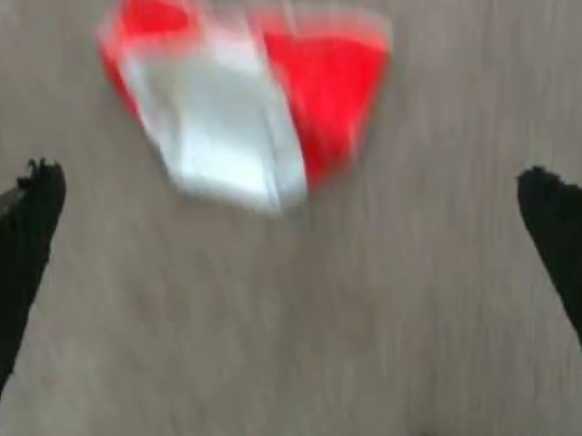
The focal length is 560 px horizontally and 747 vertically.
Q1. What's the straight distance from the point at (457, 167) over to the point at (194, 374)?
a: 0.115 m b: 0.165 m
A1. b: 0.165 m

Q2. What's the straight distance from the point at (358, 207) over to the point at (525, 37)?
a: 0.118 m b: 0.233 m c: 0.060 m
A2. a: 0.118 m

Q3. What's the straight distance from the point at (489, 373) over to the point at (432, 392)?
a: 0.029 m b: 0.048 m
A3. a: 0.029 m

